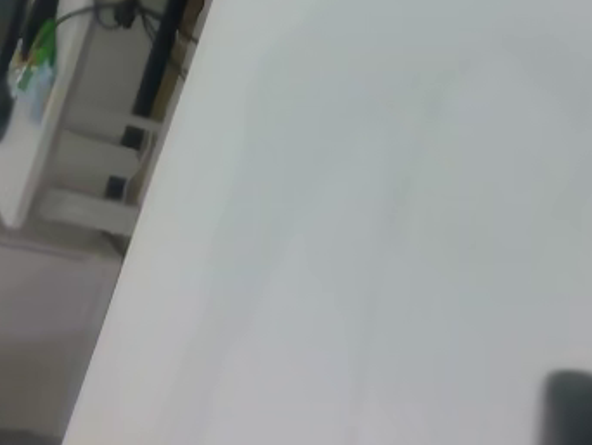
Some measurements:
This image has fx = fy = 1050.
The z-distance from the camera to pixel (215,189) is 607 millimeters.
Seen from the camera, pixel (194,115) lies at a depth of 661 millimeters.
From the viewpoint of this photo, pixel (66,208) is 1528 millimeters away.
